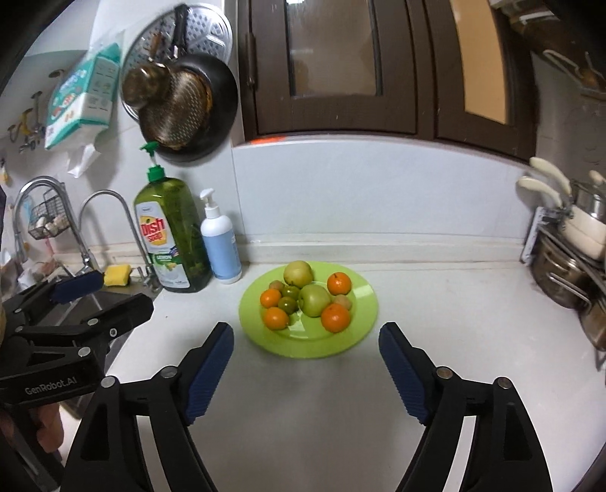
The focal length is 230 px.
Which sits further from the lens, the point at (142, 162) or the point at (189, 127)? Depth comparison of the point at (189, 127) and the point at (142, 162): the farther is the point at (142, 162).
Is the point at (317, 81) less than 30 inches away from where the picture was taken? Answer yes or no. Yes.
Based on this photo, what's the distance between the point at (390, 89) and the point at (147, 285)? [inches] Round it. A string stretched from the point at (390, 89) to the point at (147, 285) would measure 26 inches.
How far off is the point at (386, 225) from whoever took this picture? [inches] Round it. The z-distance from the camera to the point at (386, 225) is 18 inches.
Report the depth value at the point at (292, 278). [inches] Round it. Relative to the camera, the point at (292, 278) sits at a depth of 16 inches.
